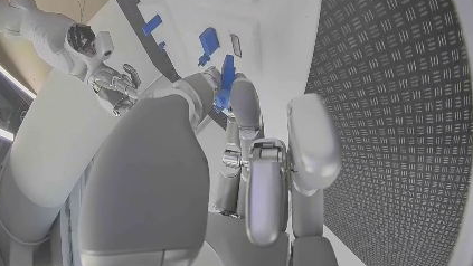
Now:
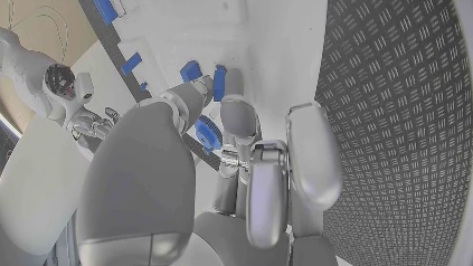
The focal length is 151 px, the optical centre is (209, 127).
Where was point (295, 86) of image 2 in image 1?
[295, 61]
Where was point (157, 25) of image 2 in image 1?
out of view
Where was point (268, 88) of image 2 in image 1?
[273, 60]
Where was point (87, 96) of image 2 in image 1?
[107, 53]
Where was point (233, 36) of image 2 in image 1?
[246, 12]
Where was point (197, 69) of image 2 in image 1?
[214, 36]
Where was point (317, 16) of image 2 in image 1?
[313, 7]
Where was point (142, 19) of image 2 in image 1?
out of view
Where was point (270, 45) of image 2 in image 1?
[275, 24]
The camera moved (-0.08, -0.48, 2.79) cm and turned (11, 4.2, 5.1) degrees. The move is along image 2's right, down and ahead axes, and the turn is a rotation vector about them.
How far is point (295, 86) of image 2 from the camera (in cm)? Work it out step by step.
Match in image 1: (295, 61)
Lens distortion: too large to triangulate
Depth by eye ≈ 9.8 cm
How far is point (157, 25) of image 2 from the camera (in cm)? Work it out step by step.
Match in image 1: out of view, so can't triangulate
Depth by eye ≈ 16.2 cm
